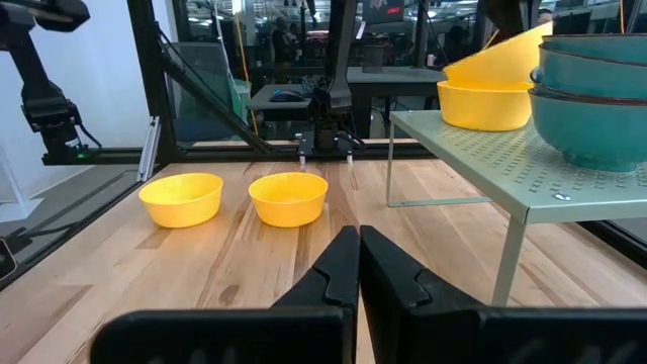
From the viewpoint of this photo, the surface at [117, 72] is 114.0in away.
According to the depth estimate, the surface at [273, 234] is 18.1in from the camera.
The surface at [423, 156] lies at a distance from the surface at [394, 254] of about 28.8in.
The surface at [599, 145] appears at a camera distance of 9.0in.
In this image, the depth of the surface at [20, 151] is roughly 89.5in.
